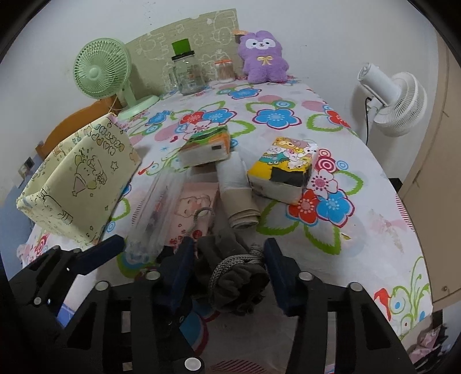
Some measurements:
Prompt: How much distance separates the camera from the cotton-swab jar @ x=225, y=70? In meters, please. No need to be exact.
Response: 0.46 m

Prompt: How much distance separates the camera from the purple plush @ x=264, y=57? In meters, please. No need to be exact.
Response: 0.38 m

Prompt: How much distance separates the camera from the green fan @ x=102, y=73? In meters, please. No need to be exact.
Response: 0.32 m

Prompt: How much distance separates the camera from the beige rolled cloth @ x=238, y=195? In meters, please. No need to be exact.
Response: 0.15 m

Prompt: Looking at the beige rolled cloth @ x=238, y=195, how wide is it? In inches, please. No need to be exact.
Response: 1 in

